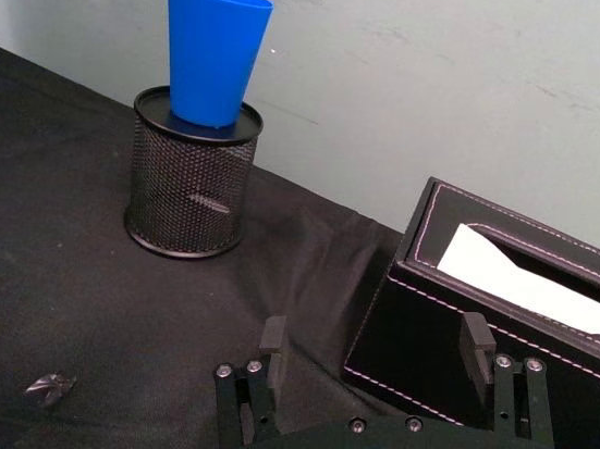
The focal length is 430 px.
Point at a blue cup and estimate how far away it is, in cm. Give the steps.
Location: (219, 20)
Endpoints: (169, 41), (251, 67)
Size in the image = √((251 - 169)² + (67 - 41)²) = 86 px
Physical size ≈ 5.0 cm
Distance from the camera = focal length · physical size / size in the image = 430 · 5.0 / 86 = 25.0 cm
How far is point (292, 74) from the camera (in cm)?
71.8
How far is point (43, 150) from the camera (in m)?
0.362
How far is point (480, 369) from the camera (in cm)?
13.9
